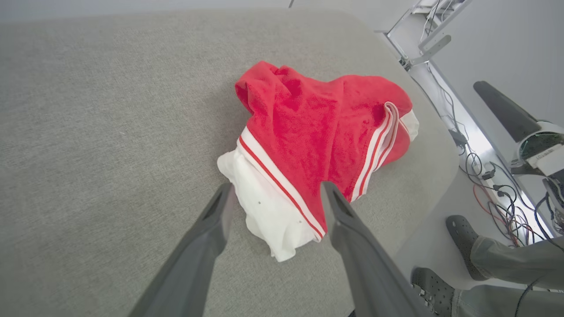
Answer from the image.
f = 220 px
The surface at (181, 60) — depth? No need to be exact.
28 cm

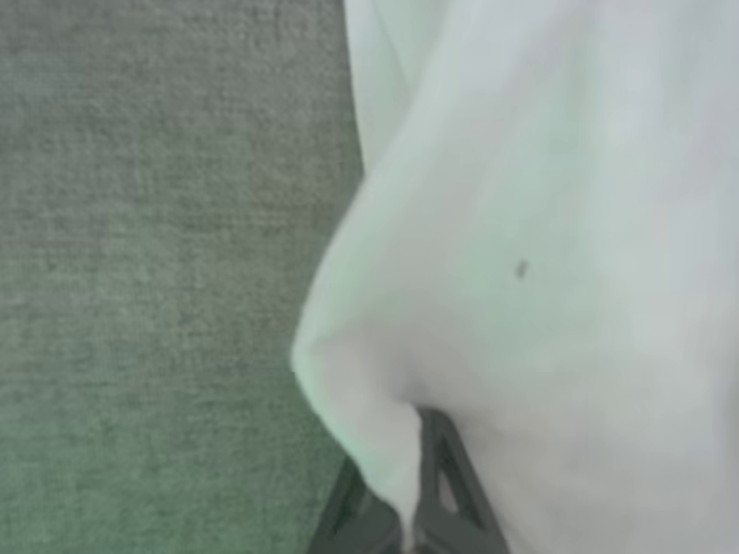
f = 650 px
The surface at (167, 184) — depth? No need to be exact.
9 cm

